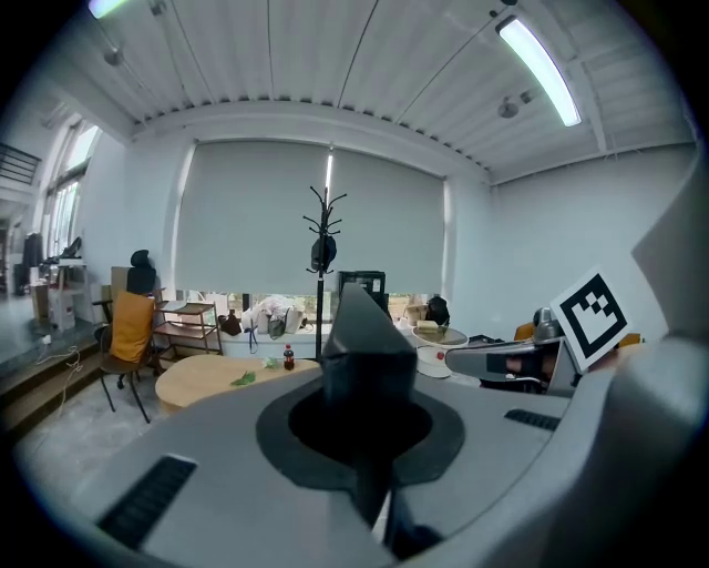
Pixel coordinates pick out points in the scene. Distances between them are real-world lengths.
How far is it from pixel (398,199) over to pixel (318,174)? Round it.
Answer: 107 cm
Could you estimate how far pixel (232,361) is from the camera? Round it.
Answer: 91 cm
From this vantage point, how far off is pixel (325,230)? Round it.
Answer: 134 cm
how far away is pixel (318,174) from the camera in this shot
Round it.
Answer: 179 cm
